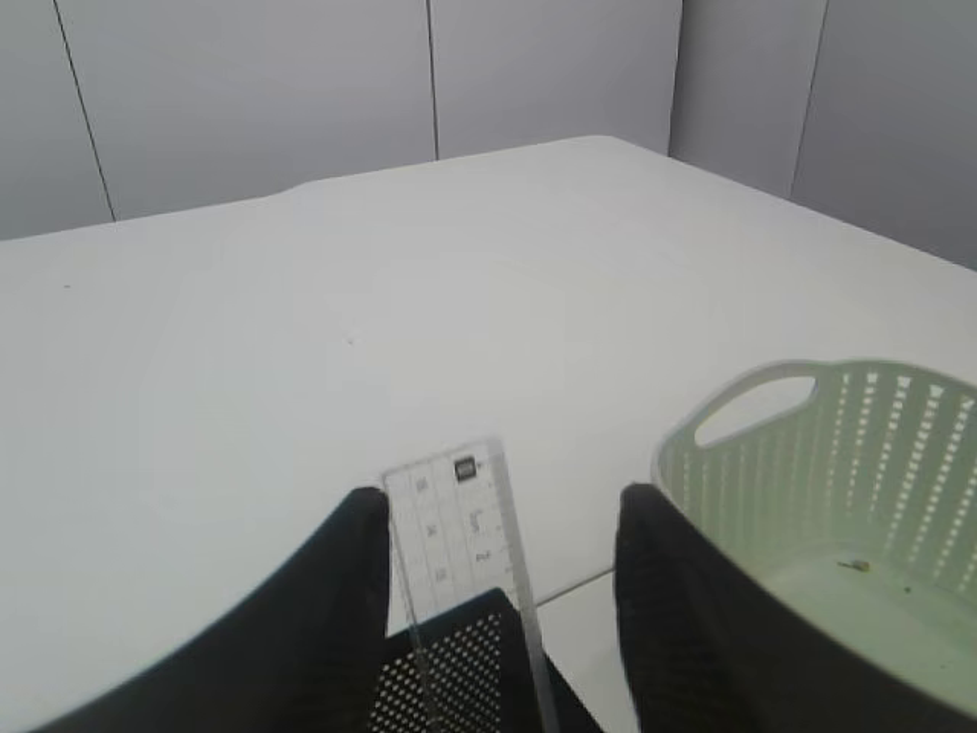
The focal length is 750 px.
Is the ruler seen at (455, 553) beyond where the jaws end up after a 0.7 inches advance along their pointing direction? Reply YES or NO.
YES.
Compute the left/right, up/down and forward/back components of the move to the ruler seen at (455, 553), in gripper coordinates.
Left by 1.0 centimeters, down by 3.2 centimeters, forward by 3.9 centimeters.
